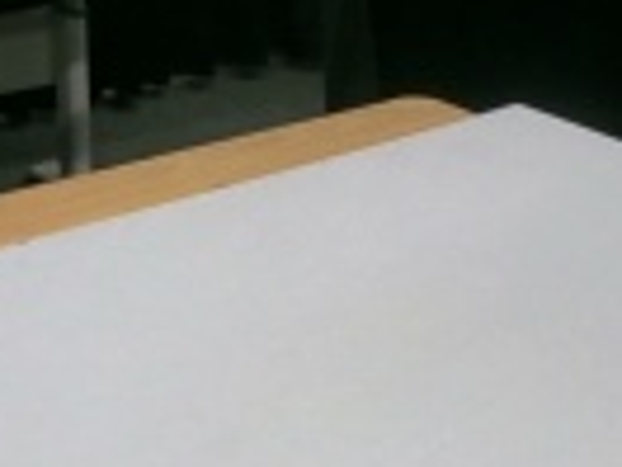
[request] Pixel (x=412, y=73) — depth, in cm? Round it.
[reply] 159cm or so.
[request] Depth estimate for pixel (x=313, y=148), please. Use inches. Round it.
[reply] That's 28in.
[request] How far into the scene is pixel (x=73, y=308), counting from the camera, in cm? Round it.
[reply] Maybe 47cm.
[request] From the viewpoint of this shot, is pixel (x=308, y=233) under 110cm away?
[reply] yes
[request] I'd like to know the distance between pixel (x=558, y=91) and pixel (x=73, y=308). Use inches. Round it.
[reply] Roughly 46in.
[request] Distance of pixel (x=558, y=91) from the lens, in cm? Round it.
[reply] Roughly 150cm.
